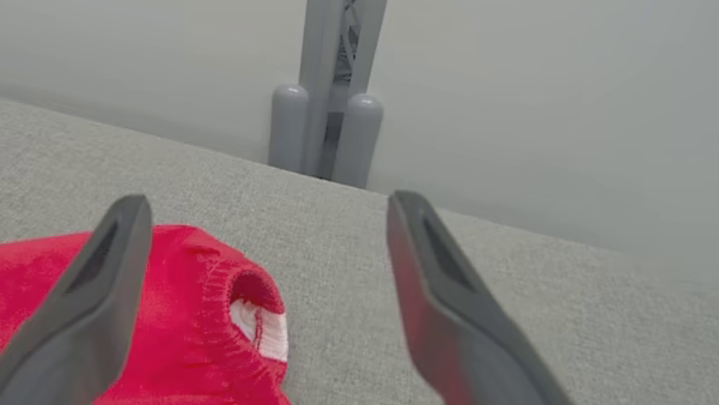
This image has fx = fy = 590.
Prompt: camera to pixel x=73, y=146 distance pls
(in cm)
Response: About 33.7 cm.

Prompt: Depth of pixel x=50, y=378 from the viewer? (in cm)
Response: About 6.9 cm.

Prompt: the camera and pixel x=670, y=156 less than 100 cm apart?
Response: Yep.

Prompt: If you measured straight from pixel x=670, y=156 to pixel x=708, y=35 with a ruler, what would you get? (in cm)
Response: About 12.4 cm.

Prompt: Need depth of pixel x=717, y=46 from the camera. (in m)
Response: About 0.506 m.

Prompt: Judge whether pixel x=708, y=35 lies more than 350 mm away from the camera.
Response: Yep.

